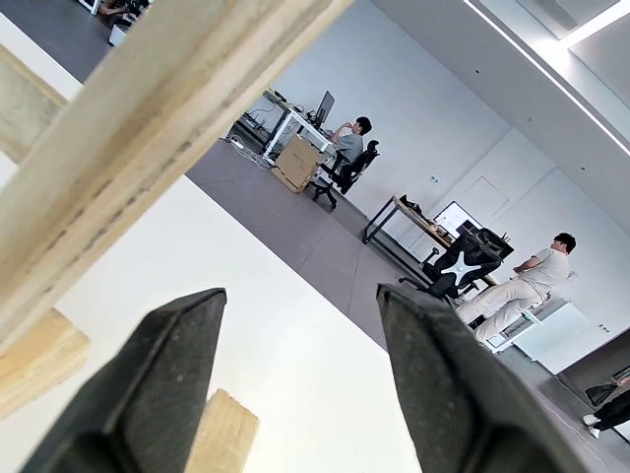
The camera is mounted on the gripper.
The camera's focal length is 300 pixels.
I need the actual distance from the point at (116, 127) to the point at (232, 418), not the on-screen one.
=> Best guess: 15.9 centimeters.
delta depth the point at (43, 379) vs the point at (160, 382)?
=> 8.1 centimeters, approximately.
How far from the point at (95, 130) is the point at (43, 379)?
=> The distance is about 13.6 centimeters.
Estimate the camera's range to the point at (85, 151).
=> I'd say 7.5 centimeters.
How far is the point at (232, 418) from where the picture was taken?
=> The point at (232, 418) sits about 17.3 centimeters away.
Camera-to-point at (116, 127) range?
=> 7.3 centimeters.
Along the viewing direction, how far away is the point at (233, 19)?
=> Close to 6.6 centimeters.
